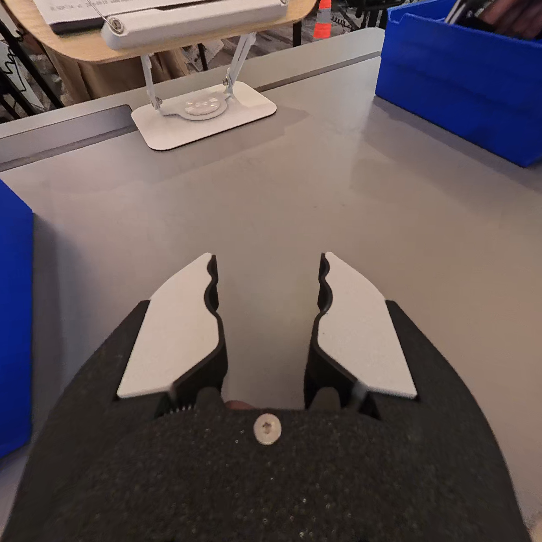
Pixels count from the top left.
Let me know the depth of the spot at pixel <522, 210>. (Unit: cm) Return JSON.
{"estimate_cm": 24.5}
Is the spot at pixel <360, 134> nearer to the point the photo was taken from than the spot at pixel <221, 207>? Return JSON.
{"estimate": false}
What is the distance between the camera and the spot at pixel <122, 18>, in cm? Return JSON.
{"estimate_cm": 21.7}
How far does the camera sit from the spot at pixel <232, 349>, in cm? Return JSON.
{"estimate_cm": 18.1}
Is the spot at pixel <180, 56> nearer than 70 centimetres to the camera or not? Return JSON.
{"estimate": false}
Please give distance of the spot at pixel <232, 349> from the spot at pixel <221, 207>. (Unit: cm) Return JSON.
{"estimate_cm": 16.7}
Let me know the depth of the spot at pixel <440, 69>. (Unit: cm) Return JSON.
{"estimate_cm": 30.3}
